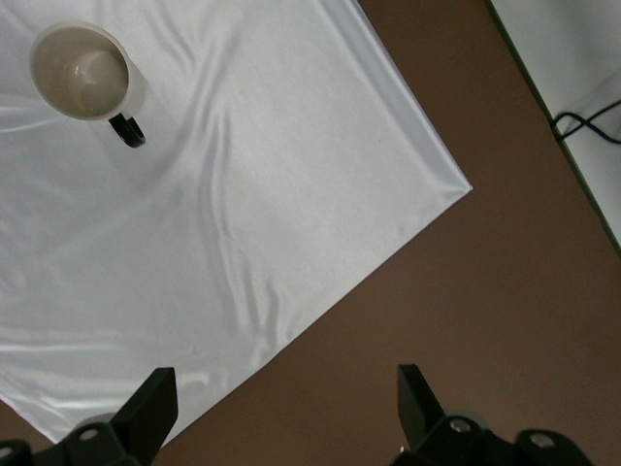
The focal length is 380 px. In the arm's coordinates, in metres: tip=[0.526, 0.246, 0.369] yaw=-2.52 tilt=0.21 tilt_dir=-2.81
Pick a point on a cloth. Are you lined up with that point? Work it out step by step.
Cloth: pixel (188, 251)
Going straight down, the gripper lands at: (248, 232)
Gap right in the image ~ -0.082 m
Gap up in the image ~ -0.021 m
Image right, in the arm's axes = (cos(yaw), sin(yaw)) = (cos(-2.52), sin(-2.52)) = (-0.813, -0.582)
Image up, in the arm's axes = (-sin(yaw), cos(yaw)) = (0.582, -0.813)
Move = gap right * image right + gap up * image up = -0.082 * (-0.813, -0.582) + (-0.021) * (0.582, -0.813) = (0.054, 0.065) m
Target = tip + move = (0.526, 0.246) + (0.054, 0.065) = (0.580, 0.311) m
Length of the move = sqrt(0.054**2 + 0.065**2) = 0.085 m
Lined up (within 0.02 m)? 0.085 >= 0.02, so no
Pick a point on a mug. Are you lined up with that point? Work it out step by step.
Mug: pixel (84, 75)
Going straight down, the gripper lands at: (248, 232)
Gap right in the image ~ -0.184 m
Gap up in the image ~ 0.200 m
Image right, in the arm's axes = (cos(yaw), sin(yaw)) = (cos(-2.52), sin(-2.52)) = (-0.813, -0.582)
Image up, in the arm's axes = (-sin(yaw), cos(yaw)) = (0.582, -0.813)
Move = gap right * image right + gap up * image up = -0.184 * (-0.813, -0.582) + 0.200 * (0.582, -0.813) = (0.266, -0.056) m
Target = tip + move = (0.526, 0.246) + (0.266, -0.056) = (0.792, 0.190) m
Length of the move = sqrt(0.266**2 + (-0.056)**2) = 0.272 m
Lined up (within 0.02 m)? 0.272 >= 0.02, so no
